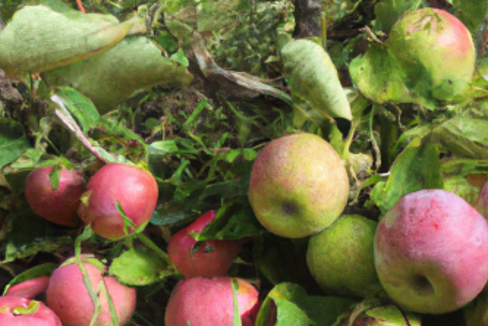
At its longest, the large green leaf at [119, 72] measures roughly 114 millimeters.
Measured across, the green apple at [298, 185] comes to 71 millimeters.
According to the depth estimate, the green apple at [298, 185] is 564 millimeters from the camera.
